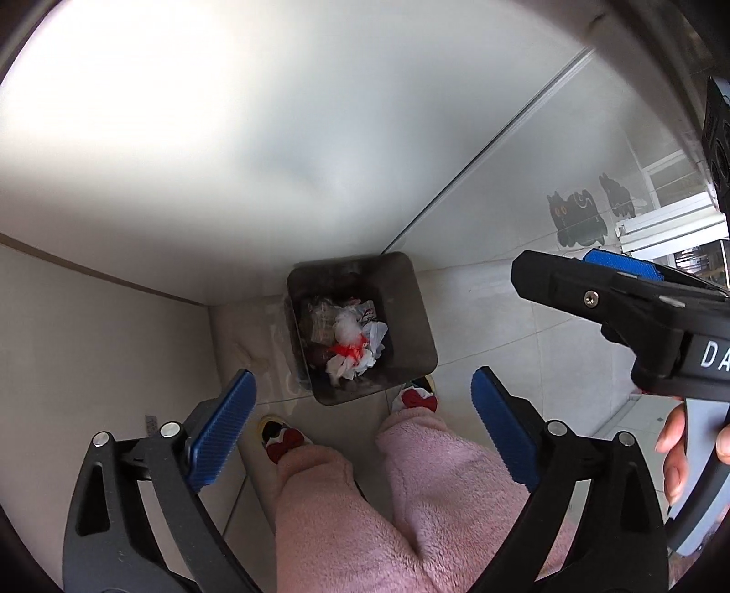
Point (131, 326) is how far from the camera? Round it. 11 in
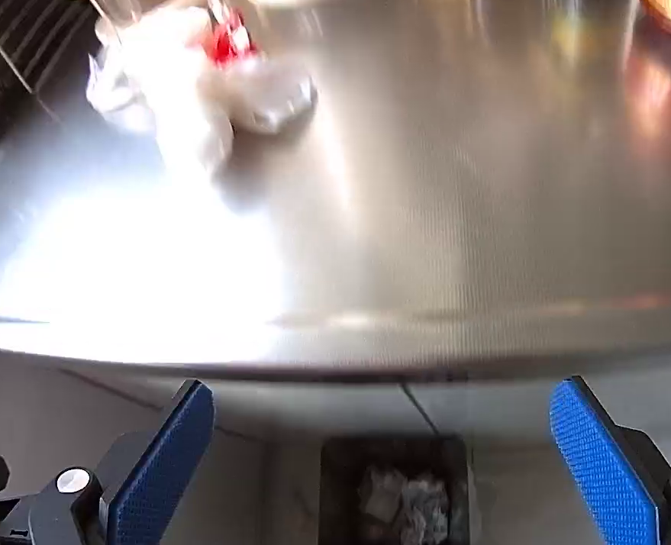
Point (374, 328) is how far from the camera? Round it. 7 in
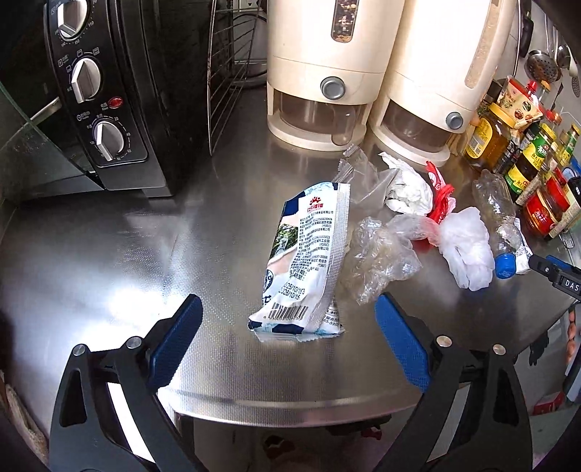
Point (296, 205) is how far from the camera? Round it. 7 in
